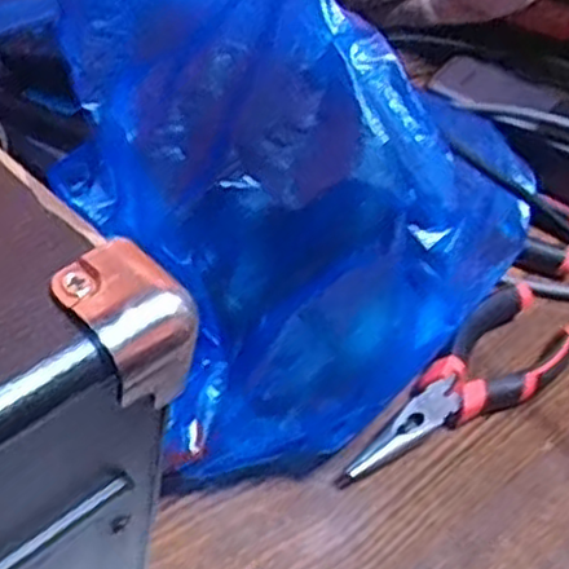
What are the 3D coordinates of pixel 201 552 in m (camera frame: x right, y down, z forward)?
(-0.035, 0.113, 0.376)

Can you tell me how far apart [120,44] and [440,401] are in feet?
0.71

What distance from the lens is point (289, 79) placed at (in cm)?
34.9

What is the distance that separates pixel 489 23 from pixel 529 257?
18.4cm

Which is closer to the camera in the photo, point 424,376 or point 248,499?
point 248,499

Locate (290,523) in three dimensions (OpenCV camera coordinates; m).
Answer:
(0.002, 0.104, 0.395)

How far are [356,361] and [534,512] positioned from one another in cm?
11.6

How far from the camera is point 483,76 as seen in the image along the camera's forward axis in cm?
56.6

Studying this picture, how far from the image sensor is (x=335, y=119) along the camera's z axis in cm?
34.6

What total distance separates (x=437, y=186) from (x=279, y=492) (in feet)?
0.50

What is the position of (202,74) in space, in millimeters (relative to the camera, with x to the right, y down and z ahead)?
(-34, -85, 367)

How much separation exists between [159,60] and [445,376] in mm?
203

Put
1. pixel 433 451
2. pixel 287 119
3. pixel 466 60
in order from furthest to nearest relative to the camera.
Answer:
pixel 466 60
pixel 433 451
pixel 287 119

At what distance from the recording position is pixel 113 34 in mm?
374

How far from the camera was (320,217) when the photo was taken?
0.35 m

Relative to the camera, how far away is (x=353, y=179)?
0.35 meters

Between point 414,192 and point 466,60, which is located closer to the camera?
point 414,192

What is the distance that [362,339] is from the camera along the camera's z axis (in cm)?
37.0

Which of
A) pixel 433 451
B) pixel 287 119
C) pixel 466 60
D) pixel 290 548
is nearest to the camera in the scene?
pixel 287 119

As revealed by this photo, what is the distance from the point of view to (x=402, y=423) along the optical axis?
425mm

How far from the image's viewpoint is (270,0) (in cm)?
35.1

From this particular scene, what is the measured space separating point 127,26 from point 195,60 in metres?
0.03

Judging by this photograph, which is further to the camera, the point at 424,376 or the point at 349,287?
the point at 424,376
